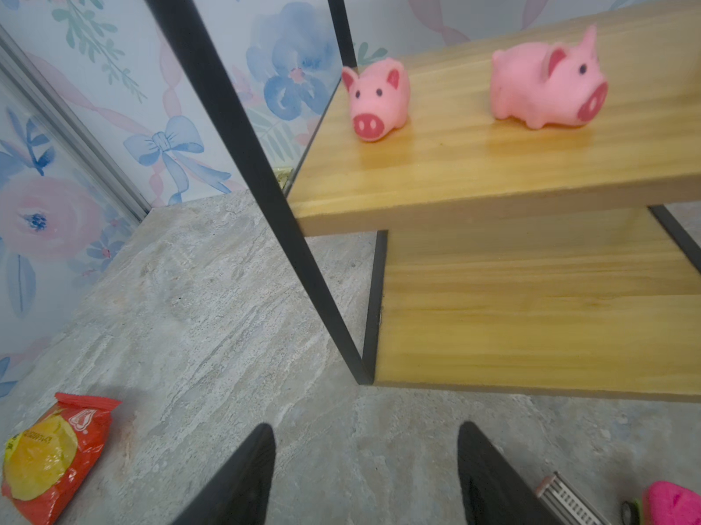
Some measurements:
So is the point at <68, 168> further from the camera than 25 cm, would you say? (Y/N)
Y.
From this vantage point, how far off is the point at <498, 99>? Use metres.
0.135 m or so.
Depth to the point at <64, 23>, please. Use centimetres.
Its depth is about 43.9 cm.
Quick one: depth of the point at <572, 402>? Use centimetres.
The point at <572, 402> sits about 20.7 cm away.
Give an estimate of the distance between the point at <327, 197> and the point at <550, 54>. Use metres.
Just about 0.102 m.
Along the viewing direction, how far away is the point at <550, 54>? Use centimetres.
Depth: 11.0 cm.
